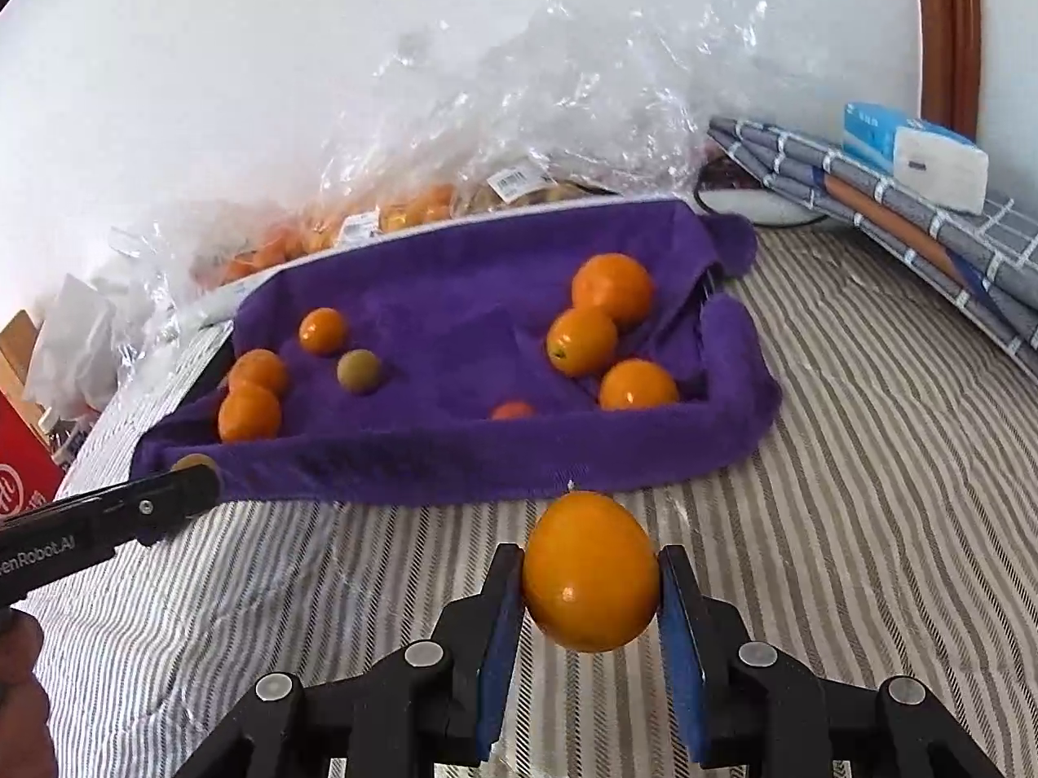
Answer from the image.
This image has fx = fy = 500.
**Can I get the width of the orange fruit located at 591,588? Reply in plain English.**
About 3.0 cm, judging by the image.

**Which sits in front relative to the camera, the striped bedcover or the orange fruit located at 591,588? Reply in plain English.**
The orange fruit is closest.

